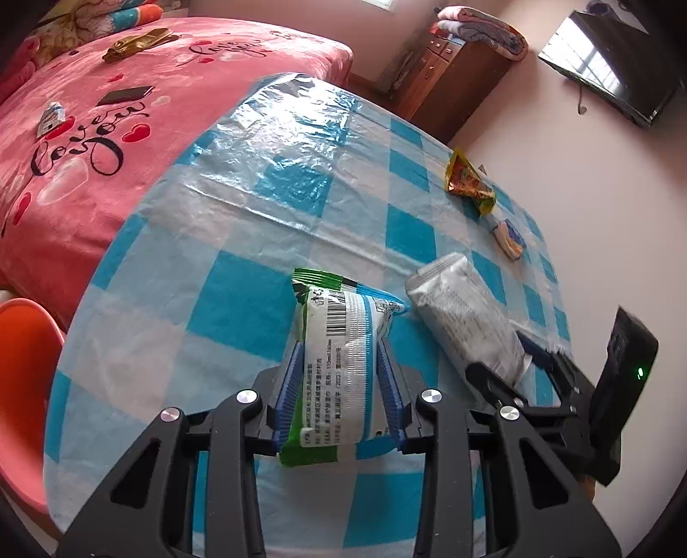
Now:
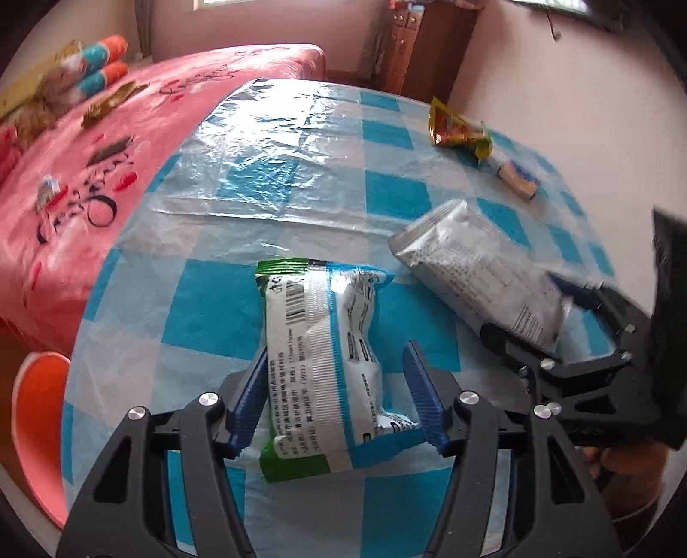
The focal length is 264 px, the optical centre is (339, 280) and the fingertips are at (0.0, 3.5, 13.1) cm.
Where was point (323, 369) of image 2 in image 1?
[356, 378]
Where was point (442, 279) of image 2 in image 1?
[441, 322]
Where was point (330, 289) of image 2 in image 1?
[368, 312]
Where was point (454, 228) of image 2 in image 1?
[455, 280]
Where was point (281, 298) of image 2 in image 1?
[323, 310]
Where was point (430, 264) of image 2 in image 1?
[433, 307]
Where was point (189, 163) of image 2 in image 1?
[227, 145]
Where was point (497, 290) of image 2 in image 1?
[479, 339]
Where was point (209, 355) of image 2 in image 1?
[236, 351]
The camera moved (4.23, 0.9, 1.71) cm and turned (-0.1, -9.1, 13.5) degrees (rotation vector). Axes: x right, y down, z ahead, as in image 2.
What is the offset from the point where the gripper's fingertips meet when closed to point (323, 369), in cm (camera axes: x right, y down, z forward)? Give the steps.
Same point in image 1: (356, 378)
Lens distortion: small
With the camera's turn undone = (356, 378) rotated by (0.1, 9.1, -13.5) degrees = (422, 369)
Disparity in x = 422 - 323 = 99 px
Pixels from centre = 422 - 339 = 83 px
Depth = (focal length * move right - pixels from centre * move ahead) / disparity = (264 * 4.23 - 83 * 1.71) / 99 = (1116.72 - 141.93) / 99 = 974.79 / 99 = 9.8 cm
Right of the camera ~ -0.6 cm
Down from the camera ~ 3.5 cm
From the fingertips = (right, down, depth) - fingertips = (-0.6, 3.5, 9.8) - (0.0, 3.5, 13.1) = (-0.6, 0.0, -3.3) cm
Between the fingers? maybe
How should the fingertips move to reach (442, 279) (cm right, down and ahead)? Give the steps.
Same point in image 1: (441, 322)
Lens distortion: small
With the camera's turn undone = (441, 322) rotated by (0.1, 9.1, -13.5) degrees = (500, 293)
Disparity in x = 500 - 442 = 58 px
Pixels from centre = 500 - 339 = 161 px
Depth = (focal length * move right - pixels from centre * move ahead) / disparity = (264 * 4.23 - 161 * 1.71) / 58 = (1116.72 - 275.31) / 58 = 841.41 / 58 = 14.5 cm
Right of the camera ~ 6.1 cm
Down from the camera ~ -0.1 cm
From the fingertips = (right, down, depth) - fingertips = (6.1, -0.1, 14.5) - (0.0, 3.5, 13.1) = (6.1, -3.6, 1.4) cm
Between the fingers? no
